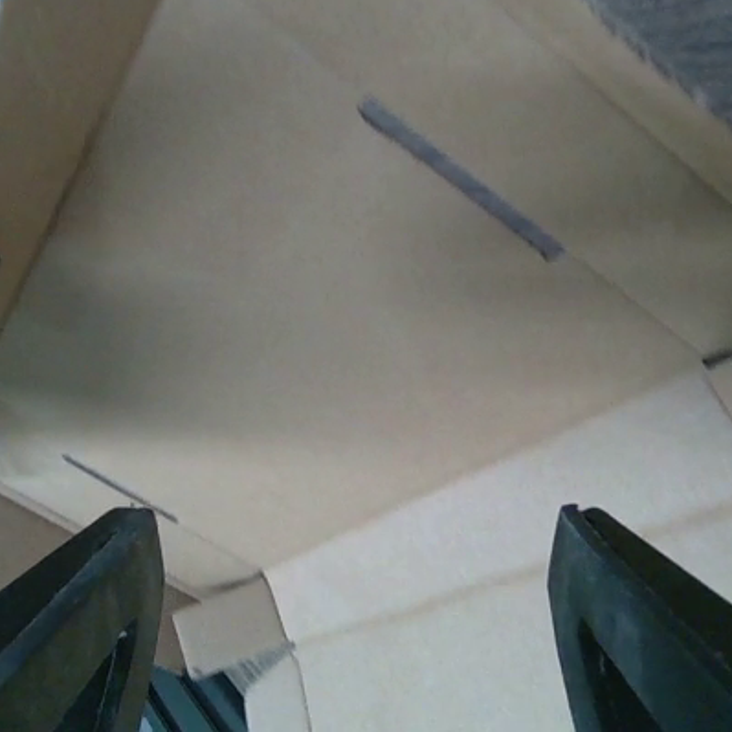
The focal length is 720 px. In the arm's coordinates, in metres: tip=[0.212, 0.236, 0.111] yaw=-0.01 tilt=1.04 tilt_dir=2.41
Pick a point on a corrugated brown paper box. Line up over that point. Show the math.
Corrugated brown paper box: pixel (248, 327)
Going straight down, the gripper lands at: (709, 497)
Offset right in the image: about -0.081 m
Offset up in the image: about 0.039 m
Image right, in the arm's axes = (cos(yaw), sin(yaw)) = (cos(-0.01), sin(-0.01)) = (1.000, -0.010)
Image up, in the arm's axes = (-sin(yaw), cos(yaw)) = (0.010, 1.000)
Move = offset right * image right + offset up * image up = -0.081 * (1.000, -0.010) + 0.039 * (0.010, 1.000) = (-0.081, 0.040) m
Goal = tip + move = (0.212, 0.236) + (-0.081, 0.040) = (0.131, 0.276) m
Length of the move = sqrt((-0.081)^2 + 0.040^2) = 0.090 m
Lined up before the move (within 0.02 m)? 0.090 >= 0.02, so no
